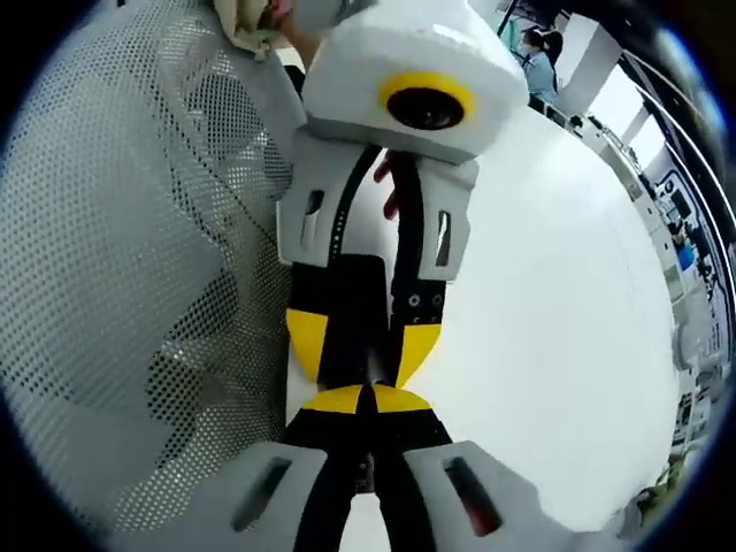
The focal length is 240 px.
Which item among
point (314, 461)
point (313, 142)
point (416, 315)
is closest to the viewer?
point (314, 461)

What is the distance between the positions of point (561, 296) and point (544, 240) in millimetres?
67

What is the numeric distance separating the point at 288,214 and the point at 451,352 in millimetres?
134

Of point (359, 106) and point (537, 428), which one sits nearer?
point (359, 106)

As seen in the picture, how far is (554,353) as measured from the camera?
0.162 m

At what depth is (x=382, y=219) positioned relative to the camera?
0.631ft

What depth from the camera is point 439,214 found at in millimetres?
102

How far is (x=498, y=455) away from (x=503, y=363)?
0.075 m

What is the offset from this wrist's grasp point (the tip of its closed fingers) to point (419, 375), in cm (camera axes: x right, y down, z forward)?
(2.3, 0.9, 1.7)

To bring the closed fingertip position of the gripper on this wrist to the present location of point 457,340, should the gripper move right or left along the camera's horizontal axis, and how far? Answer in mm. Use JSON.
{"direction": "right", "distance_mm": 53}

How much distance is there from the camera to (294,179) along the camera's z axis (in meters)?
0.091

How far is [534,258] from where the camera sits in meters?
0.203

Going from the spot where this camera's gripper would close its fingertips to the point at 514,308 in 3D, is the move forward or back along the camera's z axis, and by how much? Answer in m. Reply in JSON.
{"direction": "forward", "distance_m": 0.048}

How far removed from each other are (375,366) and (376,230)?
0.340 feet

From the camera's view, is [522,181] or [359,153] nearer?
[359,153]

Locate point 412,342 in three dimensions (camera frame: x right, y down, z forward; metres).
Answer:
(0.024, 0.035, 0.123)

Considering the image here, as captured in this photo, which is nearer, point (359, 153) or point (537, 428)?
point (359, 153)

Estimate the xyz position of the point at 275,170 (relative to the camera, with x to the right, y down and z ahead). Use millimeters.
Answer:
(-76, -89, 180)

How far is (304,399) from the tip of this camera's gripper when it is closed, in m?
0.052

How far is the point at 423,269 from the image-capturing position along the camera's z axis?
0.358 ft

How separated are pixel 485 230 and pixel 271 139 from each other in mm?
210

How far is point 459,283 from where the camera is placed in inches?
6.99

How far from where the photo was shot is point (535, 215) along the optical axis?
234 millimetres

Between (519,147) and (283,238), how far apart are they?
1.372ft

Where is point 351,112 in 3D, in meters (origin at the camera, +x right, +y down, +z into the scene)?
(-0.005, -0.053, 0.065)

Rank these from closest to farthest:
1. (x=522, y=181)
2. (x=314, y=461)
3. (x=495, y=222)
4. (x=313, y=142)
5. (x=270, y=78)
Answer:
(x=314, y=461)
(x=313, y=142)
(x=270, y=78)
(x=495, y=222)
(x=522, y=181)

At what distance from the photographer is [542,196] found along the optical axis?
0.843 ft
